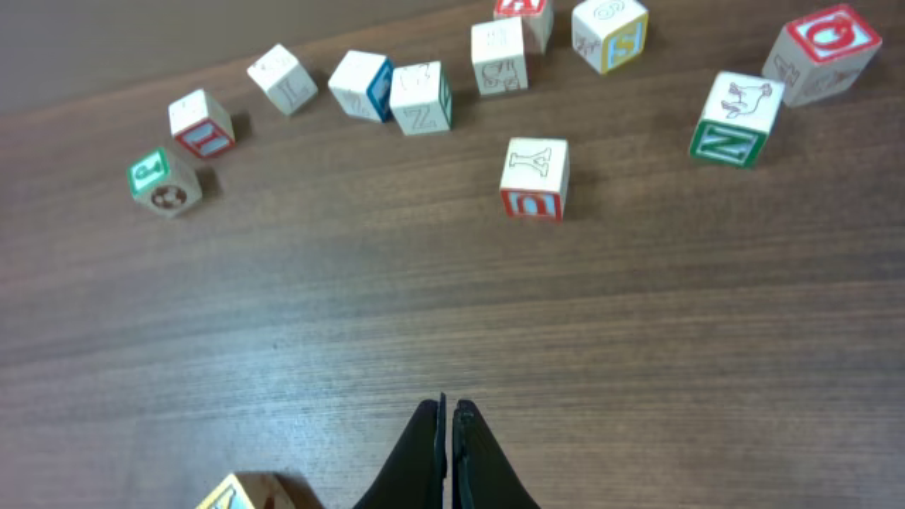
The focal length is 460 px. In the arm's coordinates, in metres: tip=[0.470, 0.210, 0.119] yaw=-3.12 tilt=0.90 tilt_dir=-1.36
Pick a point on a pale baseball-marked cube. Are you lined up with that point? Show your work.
Pale baseball-marked cube: at (535, 167)
Where the gripper would land, going straight down: (513, 449)
Error right in the image ≈ 0.021 m
Error up in the image ≈ 0.128 m
Image right, in the arm's axes = (cos(yaw), sin(yaw)) = (cos(-3.12), sin(-3.12)) = (-1.000, -0.022)
Image up, in the arm's axes = (-sin(yaw), cos(yaw)) = (0.022, -1.000)
Move = error right × image right + error up × image up = 0.021 × (-1.000, -0.022) + 0.128 × (0.022, -1.000) = (-0.018, -0.128) m
Goal = tip + move = (0.470, 0.210) + (-0.018, -0.128) = (0.452, 0.082) m
Distance to move = √((-0.018)² + (-0.128)²) = 0.129 m
Lined up (within 0.02 m)? 0.129 ≥ 0.02, so no
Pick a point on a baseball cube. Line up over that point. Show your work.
Baseball cube: at (743, 105)
Where the gripper would land, going straight down: (513, 449)
Error right in the image ≈ 0.119 m
Error up in the image ≈ 0.145 m
Image right, in the arm's axes = (cos(yaw), sin(yaw)) = (cos(-3.12), sin(-3.12)) = (-1.000, -0.022)
Image up, in the arm's axes = (-sin(yaw), cos(yaw)) = (0.022, -1.000)
Move = error right × image right + error up × image up = 0.119 × (-1.000, -0.022) + 0.145 × (0.022, -1.000) = (-0.116, -0.148) m
Goal = tip + move = (0.470, 0.210) + (-0.116, -0.148) = (0.354, 0.062) m
Distance to move = √((-0.116)² + (-0.148)²) = 0.188 m
Lined up already (within 0.02 m)? 0.188 ≥ 0.02, so no
